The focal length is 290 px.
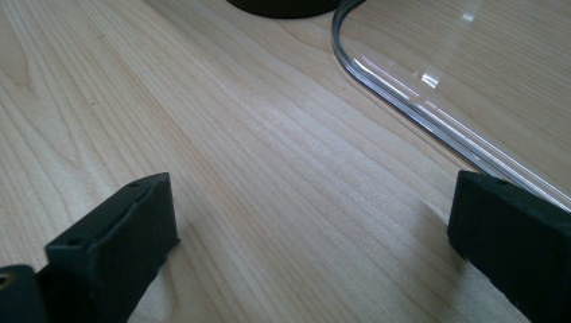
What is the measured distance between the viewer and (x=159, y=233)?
7.1 cm

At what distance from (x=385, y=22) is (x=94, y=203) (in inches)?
5.89

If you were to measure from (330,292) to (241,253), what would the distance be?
3.0cm

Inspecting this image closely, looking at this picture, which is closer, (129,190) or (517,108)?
(129,190)

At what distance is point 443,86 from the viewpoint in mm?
125

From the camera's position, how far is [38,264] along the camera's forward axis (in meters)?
0.09

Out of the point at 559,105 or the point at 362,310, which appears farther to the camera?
the point at 559,105

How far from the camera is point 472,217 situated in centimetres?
7.6

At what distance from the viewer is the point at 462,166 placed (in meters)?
0.11

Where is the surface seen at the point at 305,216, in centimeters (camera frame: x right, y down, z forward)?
(0.7, 1.9, 10.0)

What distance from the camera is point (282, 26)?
14.4 cm

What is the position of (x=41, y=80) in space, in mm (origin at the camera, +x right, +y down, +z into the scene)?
(-107, -36, 128)

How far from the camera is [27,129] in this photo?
116 mm

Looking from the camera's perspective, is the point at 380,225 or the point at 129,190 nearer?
the point at 129,190

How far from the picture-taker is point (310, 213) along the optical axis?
0.10m

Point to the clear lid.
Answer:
(472, 74)

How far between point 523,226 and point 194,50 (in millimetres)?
136
